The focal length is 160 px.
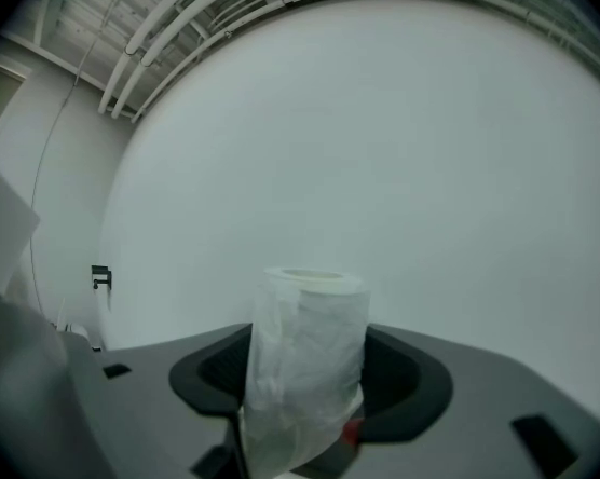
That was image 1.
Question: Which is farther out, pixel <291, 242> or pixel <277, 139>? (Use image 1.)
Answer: pixel <277, 139>

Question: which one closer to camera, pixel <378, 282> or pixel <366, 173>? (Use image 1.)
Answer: pixel <378, 282>

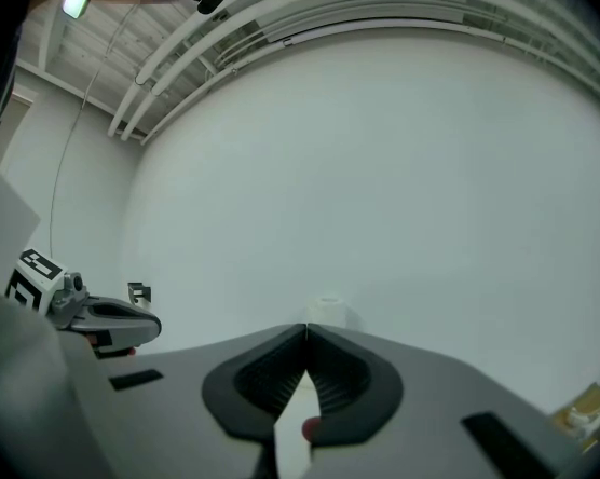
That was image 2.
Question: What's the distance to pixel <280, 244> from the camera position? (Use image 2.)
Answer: 0.457 m

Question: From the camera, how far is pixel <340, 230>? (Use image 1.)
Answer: 0.157 m

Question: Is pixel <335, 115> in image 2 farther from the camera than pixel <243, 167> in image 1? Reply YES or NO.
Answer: YES

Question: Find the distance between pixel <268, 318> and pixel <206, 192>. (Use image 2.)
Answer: 0.565 m

